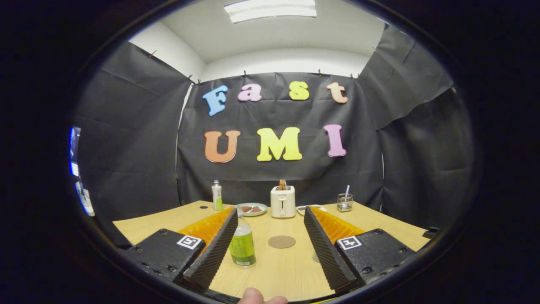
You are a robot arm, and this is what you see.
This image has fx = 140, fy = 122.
Q1. Is point (306,108) at a shallower depth than point (219,210)?
A1. No

Q2. Is point (269,123) at a shallower depth than point (170,212)?
A2. No

Q3. Is point (245,56) at a shallower depth than point (373,160)?
A3. No

Q4. How much distance separates the camera from point (178,220), in cm? A rough figure will do.
A4. 42

Q5. How far is it from point (178,220) over to point (306,108), in cm? A rough figure will do.
A5. 119

